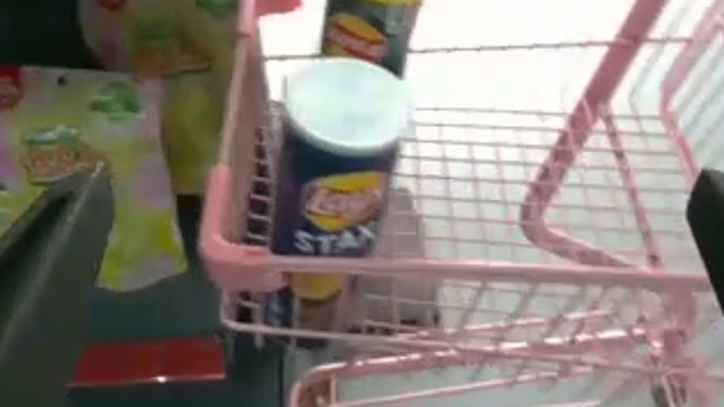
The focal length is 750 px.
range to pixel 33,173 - 62.0cm
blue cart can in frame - true
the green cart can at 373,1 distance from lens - 48.5cm
